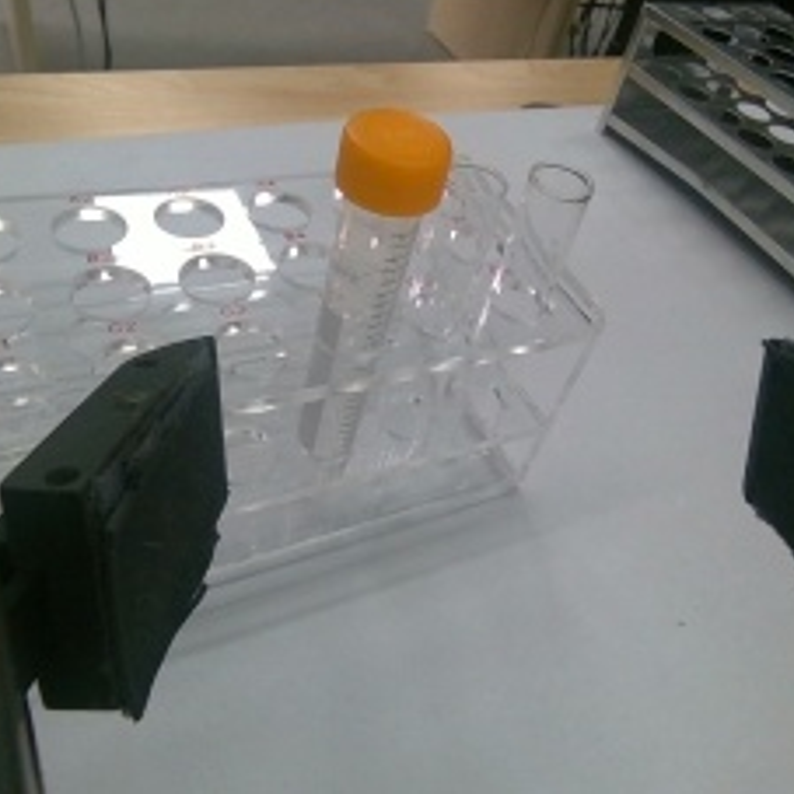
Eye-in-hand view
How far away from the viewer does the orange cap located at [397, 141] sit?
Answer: Somewhere near 13.7 cm.
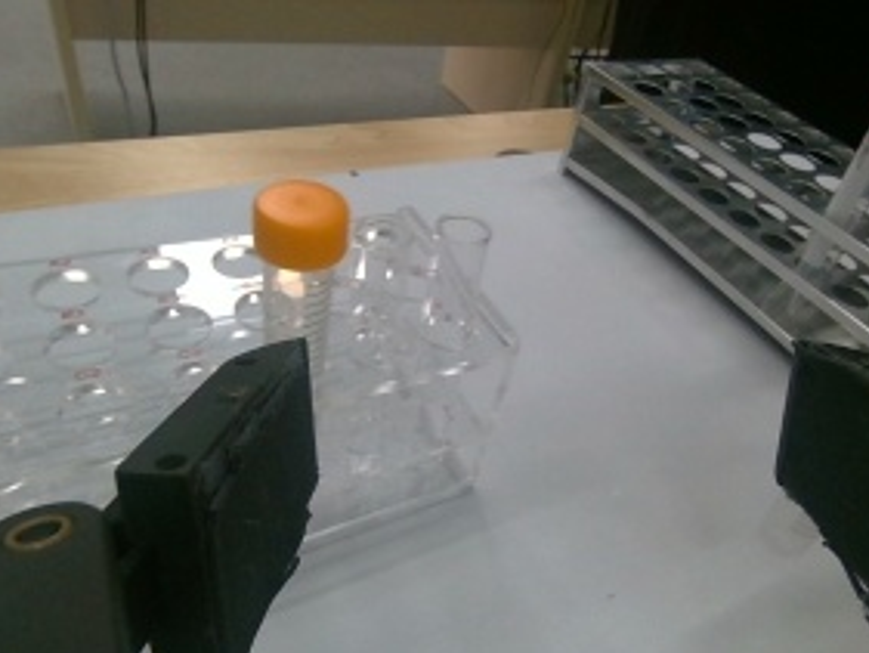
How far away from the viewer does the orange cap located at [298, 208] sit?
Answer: Somewhere near 14.4 cm.
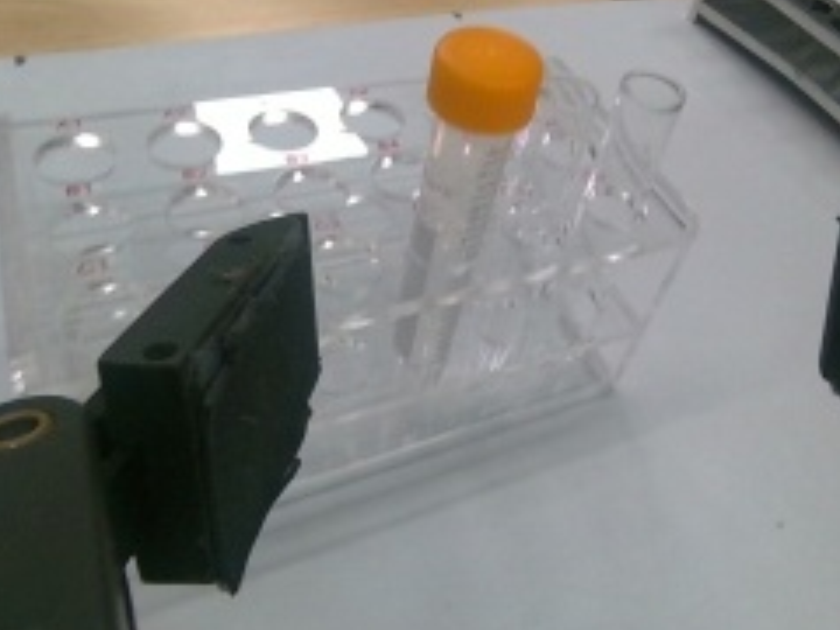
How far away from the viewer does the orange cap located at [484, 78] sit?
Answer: Somewhere near 13.5 cm.
